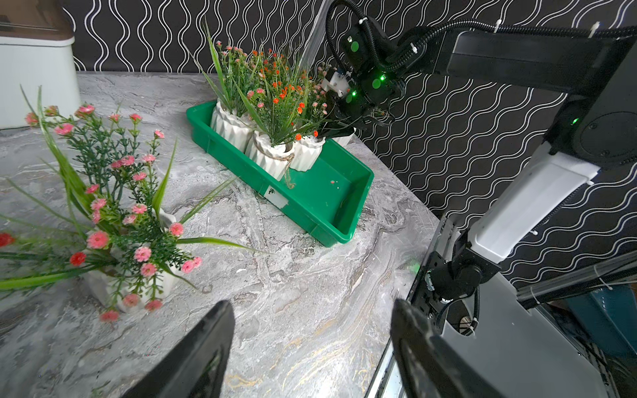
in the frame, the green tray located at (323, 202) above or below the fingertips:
above
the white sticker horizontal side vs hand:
left
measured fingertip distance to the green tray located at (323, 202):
42.3 centimeters
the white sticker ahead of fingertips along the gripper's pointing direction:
30.7 centimeters
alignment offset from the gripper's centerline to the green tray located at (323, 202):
2.4 centimeters to the right, then 17.3 centimeters down
